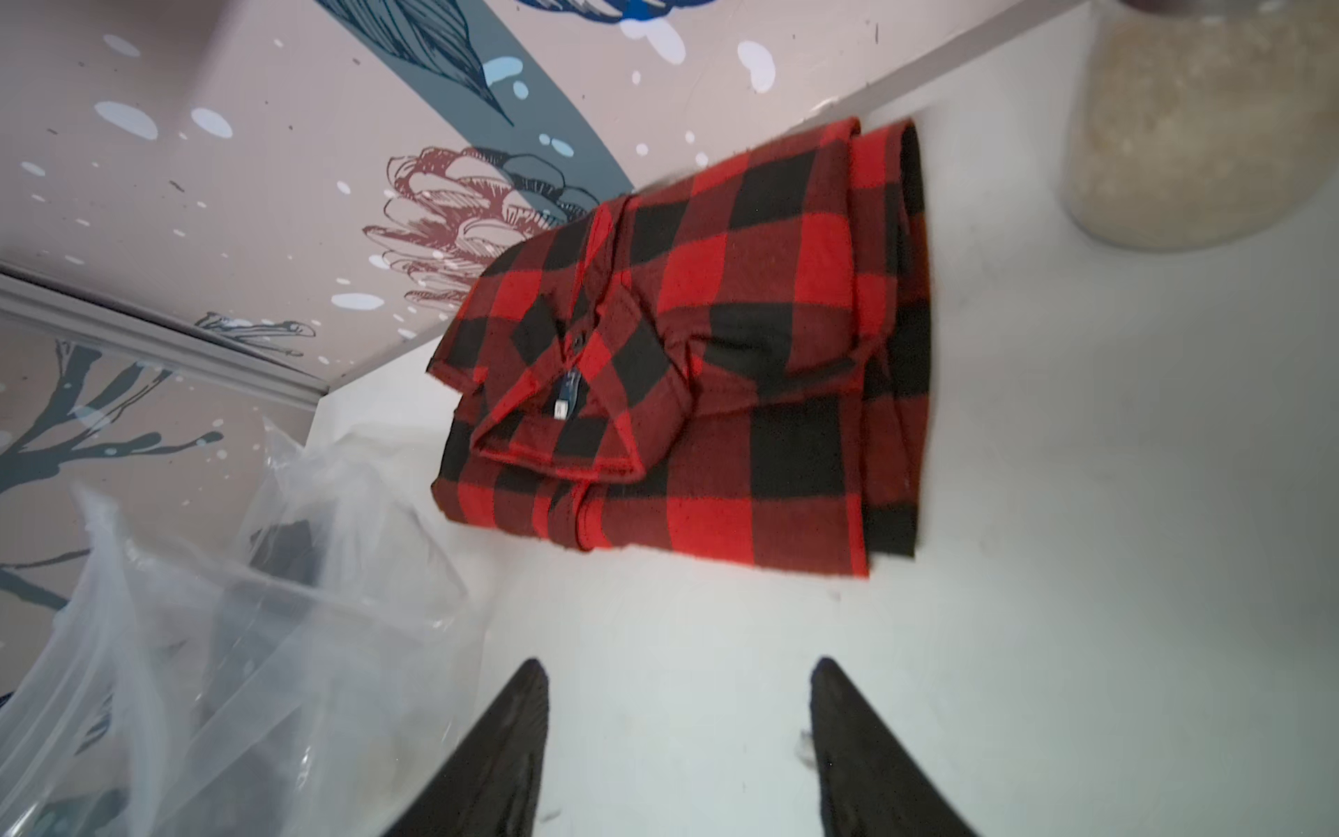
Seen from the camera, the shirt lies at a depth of 22.8 cm.
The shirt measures 19.1 cm across.
